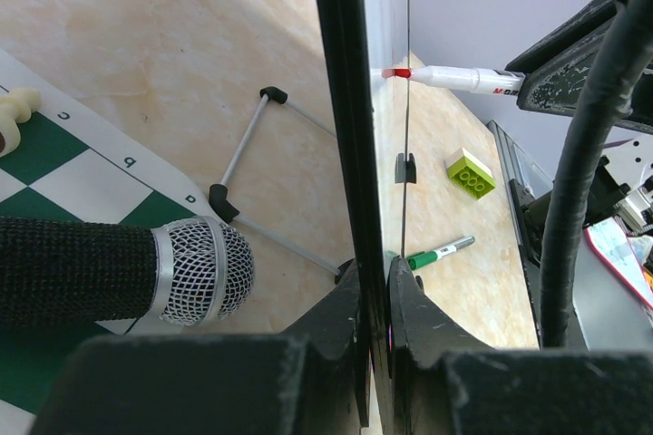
If a waterline drawn on the image rose steadily from its bottom edge, which of the pawn or the microphone would it reach last?
=> the pawn
To set a cup down right next to the pawn, which side of the image should it go on, right or left?
=> left
